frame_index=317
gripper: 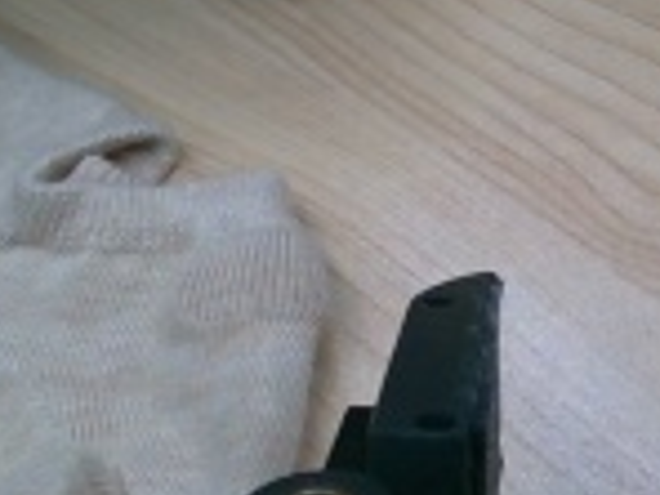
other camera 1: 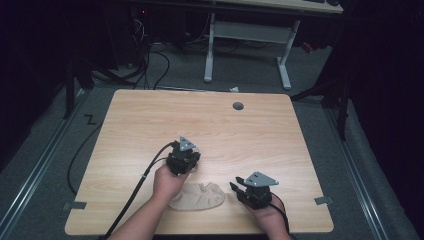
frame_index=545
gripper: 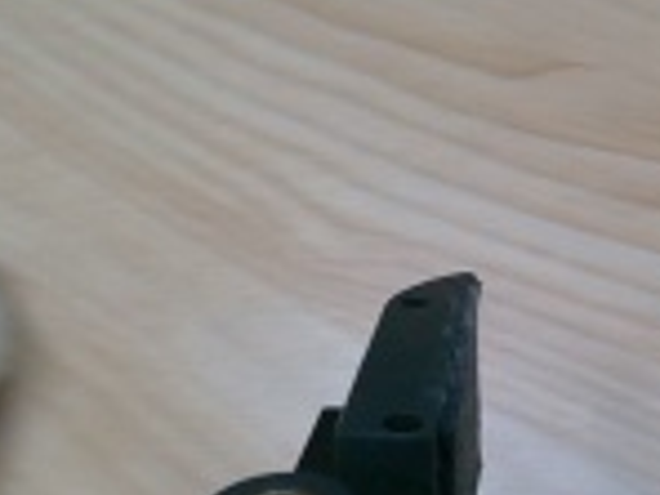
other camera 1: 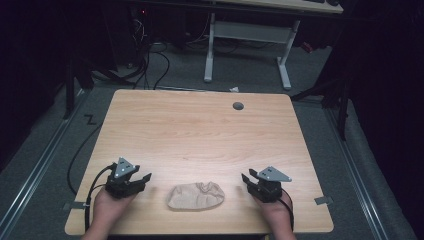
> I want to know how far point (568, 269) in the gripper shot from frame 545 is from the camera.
Around 16.6 cm.
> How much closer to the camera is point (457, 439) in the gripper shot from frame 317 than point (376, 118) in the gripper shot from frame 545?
12.8 cm.
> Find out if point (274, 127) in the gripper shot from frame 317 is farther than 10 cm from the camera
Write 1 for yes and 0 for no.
1
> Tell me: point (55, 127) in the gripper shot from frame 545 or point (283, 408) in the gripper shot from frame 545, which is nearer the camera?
Point (283, 408) in the gripper shot from frame 545.
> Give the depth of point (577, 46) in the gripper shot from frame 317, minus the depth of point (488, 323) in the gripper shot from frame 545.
3.3 cm.
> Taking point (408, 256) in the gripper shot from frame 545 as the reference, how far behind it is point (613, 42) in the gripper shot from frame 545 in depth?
Around 3.7 cm.
